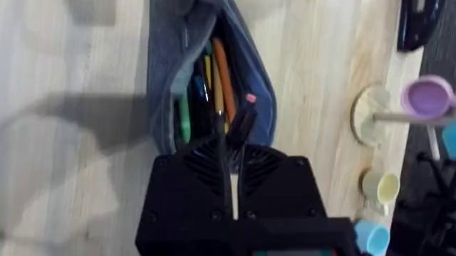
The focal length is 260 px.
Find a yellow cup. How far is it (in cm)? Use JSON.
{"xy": [381, 188], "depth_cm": 43.6}
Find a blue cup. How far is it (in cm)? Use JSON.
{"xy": [370, 238], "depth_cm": 44.1}
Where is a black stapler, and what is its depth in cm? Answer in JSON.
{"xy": [420, 21], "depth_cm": 43.3}
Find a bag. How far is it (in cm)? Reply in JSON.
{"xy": [260, 99], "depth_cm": 26.9}
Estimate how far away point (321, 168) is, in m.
0.417
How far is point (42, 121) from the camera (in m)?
0.259
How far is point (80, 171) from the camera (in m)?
0.277
